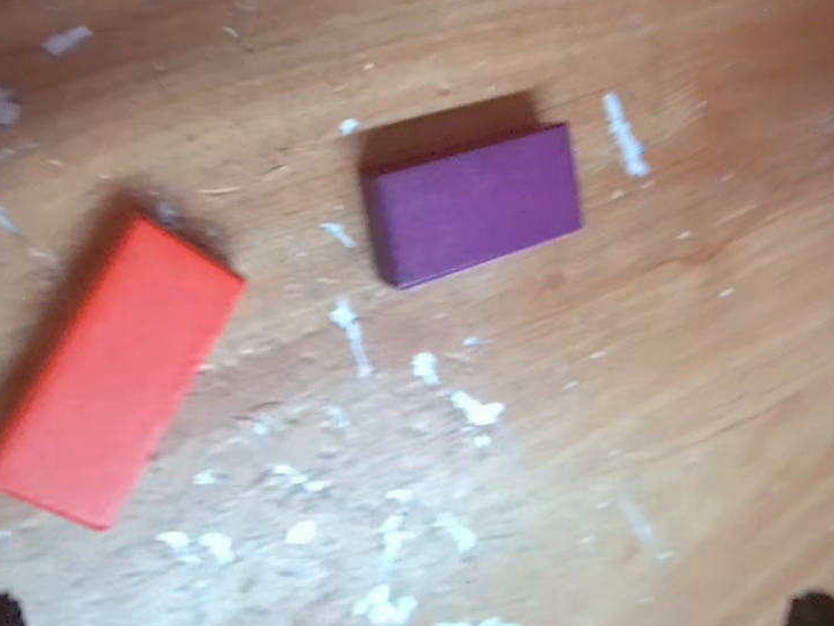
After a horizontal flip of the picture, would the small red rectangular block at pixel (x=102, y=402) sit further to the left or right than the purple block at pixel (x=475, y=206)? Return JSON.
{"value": "right"}
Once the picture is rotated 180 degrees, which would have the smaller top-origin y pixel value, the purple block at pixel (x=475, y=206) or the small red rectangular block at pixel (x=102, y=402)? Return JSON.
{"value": "the small red rectangular block"}
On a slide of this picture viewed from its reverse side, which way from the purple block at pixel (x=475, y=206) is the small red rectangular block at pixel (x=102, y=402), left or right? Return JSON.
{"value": "right"}
